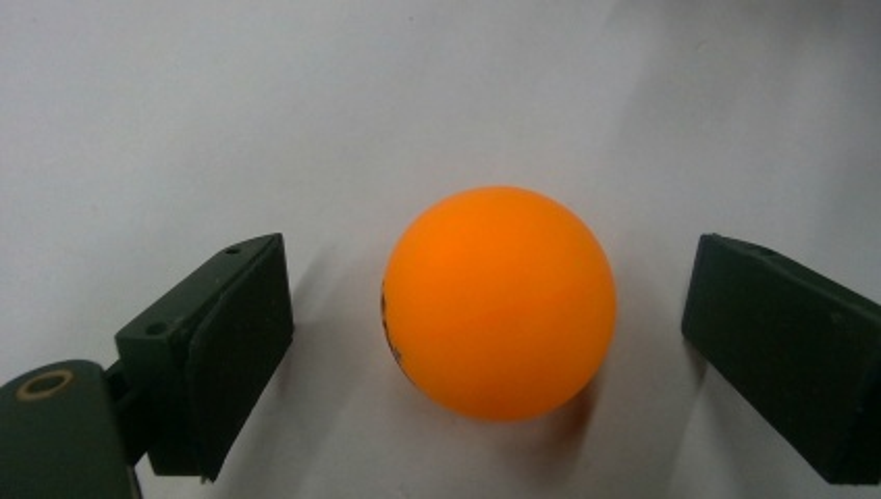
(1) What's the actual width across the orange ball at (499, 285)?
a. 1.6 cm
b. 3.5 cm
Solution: b
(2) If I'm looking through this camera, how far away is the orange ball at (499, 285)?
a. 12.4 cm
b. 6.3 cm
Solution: b
